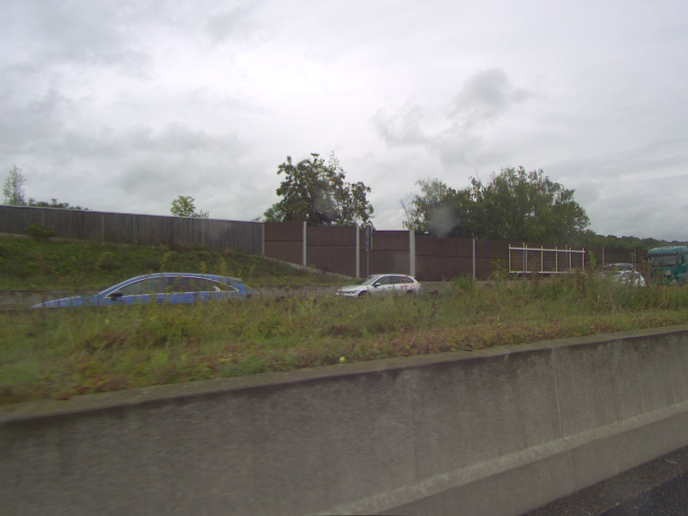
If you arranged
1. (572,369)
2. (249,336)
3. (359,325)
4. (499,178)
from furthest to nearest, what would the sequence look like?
1. (499,178)
2. (359,325)
3. (249,336)
4. (572,369)

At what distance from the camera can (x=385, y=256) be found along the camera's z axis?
101 feet

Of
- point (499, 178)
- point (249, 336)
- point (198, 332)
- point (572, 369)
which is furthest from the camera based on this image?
point (499, 178)

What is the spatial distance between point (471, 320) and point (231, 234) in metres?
28.2

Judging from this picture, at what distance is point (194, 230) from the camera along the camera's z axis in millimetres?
29897

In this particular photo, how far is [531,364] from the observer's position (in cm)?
281

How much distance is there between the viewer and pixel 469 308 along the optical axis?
613 centimetres

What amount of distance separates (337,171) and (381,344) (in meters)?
38.0

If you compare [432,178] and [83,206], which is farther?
[432,178]

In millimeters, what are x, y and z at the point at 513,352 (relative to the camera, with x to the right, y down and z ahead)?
(1119, 596, 2737)

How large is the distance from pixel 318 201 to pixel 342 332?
32.0 metres

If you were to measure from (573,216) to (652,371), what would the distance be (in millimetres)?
59357

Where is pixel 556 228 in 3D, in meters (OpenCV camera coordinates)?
(26.46, -3.47, 51.72)

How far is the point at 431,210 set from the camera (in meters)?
62.2

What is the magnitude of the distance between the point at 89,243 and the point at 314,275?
44.2 ft

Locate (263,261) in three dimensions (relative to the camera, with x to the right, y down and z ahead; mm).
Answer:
(-5680, 258, 30358)

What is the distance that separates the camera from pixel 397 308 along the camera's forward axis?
5.02m

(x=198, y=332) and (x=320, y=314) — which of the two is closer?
(x=198, y=332)

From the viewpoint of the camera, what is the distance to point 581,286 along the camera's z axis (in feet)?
24.3

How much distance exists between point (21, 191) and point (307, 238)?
19.1 meters

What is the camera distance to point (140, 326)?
354 centimetres

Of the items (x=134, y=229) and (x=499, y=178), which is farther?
(x=499, y=178)

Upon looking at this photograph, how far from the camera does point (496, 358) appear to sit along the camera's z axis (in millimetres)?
2675
